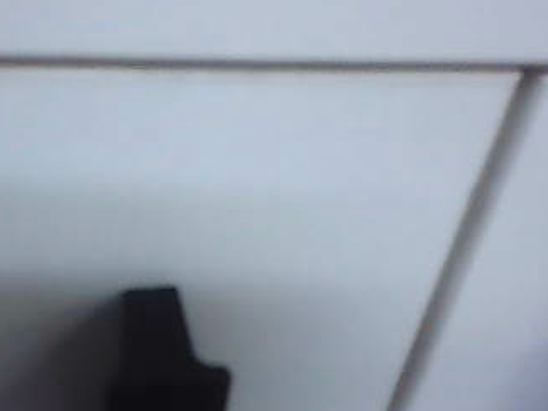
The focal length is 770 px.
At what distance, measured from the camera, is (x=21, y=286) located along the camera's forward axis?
81mm

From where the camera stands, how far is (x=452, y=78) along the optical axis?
8.0 cm

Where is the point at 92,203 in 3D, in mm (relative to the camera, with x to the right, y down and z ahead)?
(-18, 0, 77)

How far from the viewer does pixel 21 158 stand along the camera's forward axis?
0.072 metres

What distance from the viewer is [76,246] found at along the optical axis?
80 mm

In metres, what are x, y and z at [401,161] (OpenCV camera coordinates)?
(0.014, -0.005, 0.084)

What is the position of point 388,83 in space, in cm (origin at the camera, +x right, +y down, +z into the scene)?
(1.1, -1.2, 7.8)

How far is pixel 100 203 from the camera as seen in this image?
7.7 centimetres

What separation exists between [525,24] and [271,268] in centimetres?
3.7

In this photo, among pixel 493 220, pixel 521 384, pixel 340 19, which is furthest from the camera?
pixel 521 384

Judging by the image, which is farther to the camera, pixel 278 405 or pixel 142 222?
pixel 278 405

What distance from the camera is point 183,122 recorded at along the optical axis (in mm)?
74

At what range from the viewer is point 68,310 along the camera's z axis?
8.5 centimetres

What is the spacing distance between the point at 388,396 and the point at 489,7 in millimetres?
58

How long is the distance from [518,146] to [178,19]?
4.1 cm

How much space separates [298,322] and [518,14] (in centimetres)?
4.3

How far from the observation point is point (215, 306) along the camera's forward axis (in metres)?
0.090

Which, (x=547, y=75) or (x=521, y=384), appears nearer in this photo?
(x=547, y=75)

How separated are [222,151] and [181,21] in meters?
0.014

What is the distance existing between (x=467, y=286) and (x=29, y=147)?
0.057m

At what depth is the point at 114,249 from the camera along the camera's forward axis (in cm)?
8.1

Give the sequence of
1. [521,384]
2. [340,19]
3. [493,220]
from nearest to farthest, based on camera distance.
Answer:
[340,19]
[493,220]
[521,384]
